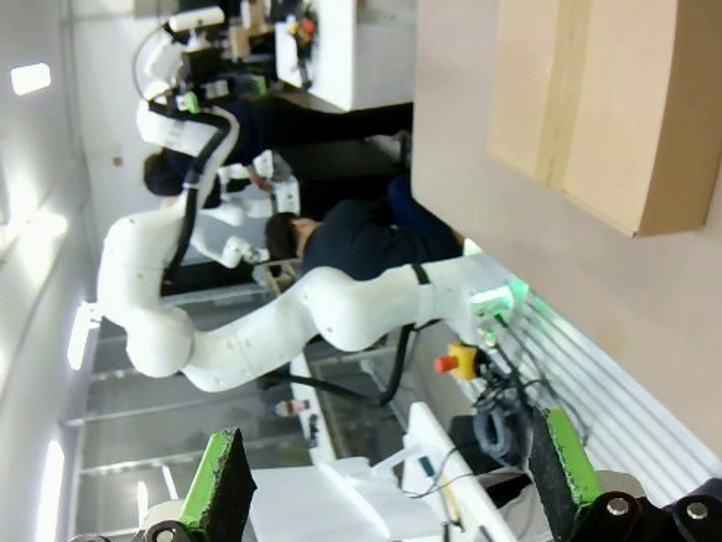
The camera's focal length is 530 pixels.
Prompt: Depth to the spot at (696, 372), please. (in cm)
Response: 46.0 cm

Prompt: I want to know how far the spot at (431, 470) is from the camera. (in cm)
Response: 118.4 cm

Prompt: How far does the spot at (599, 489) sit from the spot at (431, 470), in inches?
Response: 46.1 in

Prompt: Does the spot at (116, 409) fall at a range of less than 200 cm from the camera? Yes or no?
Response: no

